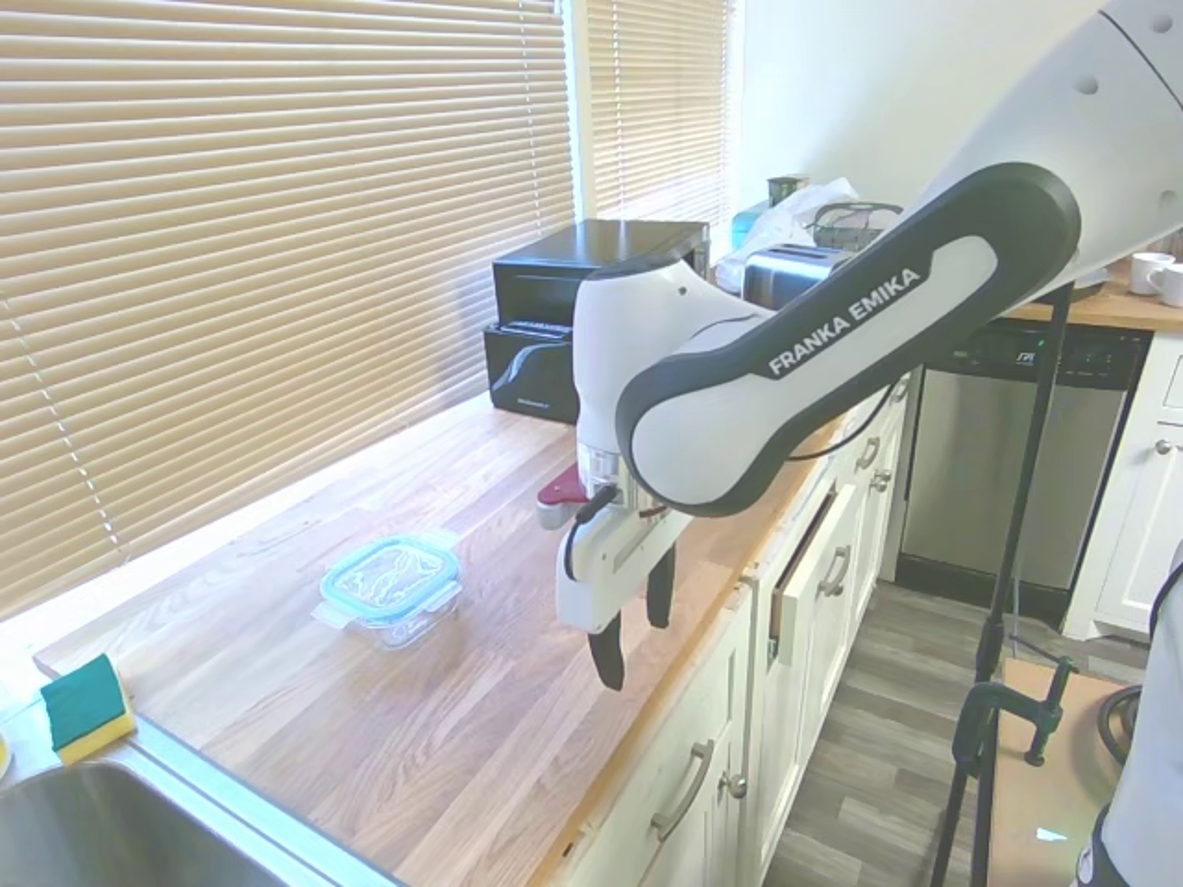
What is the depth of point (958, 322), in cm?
34.2
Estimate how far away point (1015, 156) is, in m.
0.329
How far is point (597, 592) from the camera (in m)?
0.526
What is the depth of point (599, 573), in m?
0.522
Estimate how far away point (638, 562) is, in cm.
58.1
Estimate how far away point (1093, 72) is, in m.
0.325
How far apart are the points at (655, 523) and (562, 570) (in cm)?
10.5
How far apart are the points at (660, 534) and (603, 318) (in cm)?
20.6
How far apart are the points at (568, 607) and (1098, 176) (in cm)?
39.8
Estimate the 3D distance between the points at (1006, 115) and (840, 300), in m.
0.114
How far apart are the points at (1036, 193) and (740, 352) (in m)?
0.146
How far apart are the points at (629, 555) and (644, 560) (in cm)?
3.1
